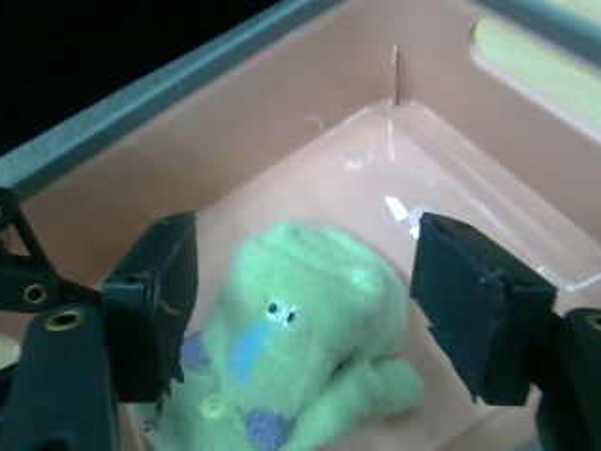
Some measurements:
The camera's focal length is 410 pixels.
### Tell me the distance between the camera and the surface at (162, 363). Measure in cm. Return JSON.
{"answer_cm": 7.2}

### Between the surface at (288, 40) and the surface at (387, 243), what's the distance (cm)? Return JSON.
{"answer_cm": 11.6}

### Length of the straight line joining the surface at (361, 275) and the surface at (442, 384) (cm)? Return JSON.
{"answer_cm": 6.6}

